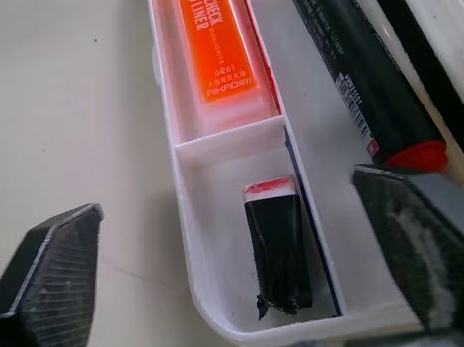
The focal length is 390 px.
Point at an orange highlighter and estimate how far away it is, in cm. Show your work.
Pixel: (221, 52)
Edge pixels: (181, 42), (249, 27)
Apparent span = √((249 - 181)² + (42 - 27)²) = 70 px
Real span ≈ 2.5 cm
Depth = focal length · real span / apparent span = 390 · 2.5 / 70 = 13.9 cm
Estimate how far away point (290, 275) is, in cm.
10.6
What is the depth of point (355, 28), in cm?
12.3
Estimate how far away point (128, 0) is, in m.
0.19
